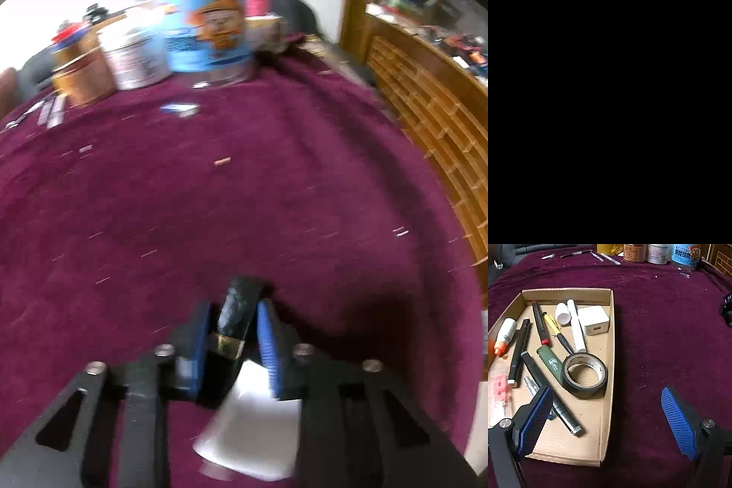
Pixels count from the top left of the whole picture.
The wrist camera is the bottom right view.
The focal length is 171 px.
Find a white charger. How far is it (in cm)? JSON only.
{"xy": [593, 324], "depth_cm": 27.0}
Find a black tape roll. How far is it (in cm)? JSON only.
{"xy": [584, 376], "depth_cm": 22.8}
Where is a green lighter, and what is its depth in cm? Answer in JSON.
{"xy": [549, 363], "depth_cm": 22.5}
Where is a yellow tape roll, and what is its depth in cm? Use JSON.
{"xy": [609, 246], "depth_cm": 58.2}
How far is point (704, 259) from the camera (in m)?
0.652
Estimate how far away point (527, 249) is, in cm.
128.5
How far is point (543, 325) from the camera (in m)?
0.279
